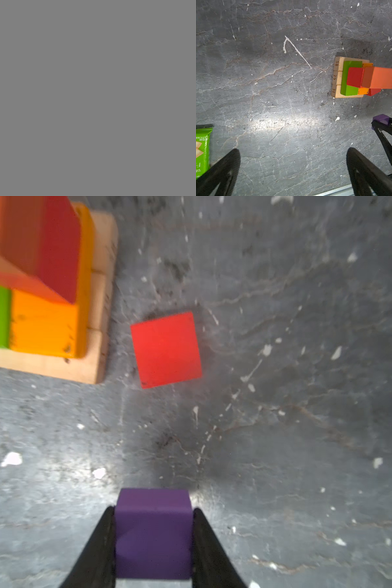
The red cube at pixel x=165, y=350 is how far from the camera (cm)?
10.4
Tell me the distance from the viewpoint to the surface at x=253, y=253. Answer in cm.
12.2
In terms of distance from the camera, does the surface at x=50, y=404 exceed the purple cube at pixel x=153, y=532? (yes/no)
Yes.
